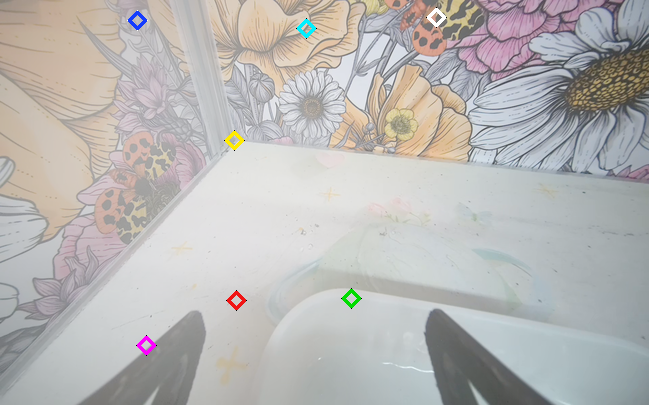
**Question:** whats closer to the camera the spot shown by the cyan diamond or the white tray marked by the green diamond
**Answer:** white tray marked by the green diamond

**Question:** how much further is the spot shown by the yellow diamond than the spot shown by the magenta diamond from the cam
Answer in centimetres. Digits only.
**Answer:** 31.7

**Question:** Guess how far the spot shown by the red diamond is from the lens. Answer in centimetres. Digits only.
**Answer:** 21.4

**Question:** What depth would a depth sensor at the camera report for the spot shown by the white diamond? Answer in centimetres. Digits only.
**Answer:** 32.7

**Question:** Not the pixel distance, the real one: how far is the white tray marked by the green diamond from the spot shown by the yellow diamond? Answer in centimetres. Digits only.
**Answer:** 44.4

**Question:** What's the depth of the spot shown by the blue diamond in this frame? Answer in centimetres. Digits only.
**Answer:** 29.6

